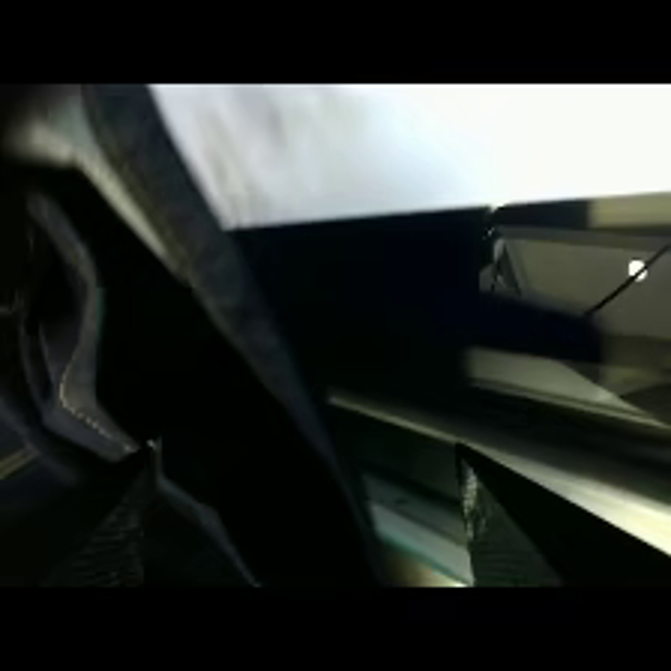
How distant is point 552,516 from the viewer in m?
0.126

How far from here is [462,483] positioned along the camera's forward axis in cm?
16.3

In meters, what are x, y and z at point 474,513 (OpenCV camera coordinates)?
(0.041, 0.032, 0.154)

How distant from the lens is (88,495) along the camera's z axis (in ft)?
0.434

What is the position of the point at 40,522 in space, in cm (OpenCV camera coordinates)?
(-4.4, 2.6, 11.9)

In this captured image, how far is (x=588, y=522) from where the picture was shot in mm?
124

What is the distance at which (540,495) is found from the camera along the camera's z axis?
13.6 centimetres

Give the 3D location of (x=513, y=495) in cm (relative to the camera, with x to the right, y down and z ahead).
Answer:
(4.4, 2.5, 13.7)

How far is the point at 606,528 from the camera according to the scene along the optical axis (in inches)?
4.79

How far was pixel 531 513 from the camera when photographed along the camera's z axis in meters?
0.129

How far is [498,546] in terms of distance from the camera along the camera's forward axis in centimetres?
14.1

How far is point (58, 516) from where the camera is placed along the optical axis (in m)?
0.122
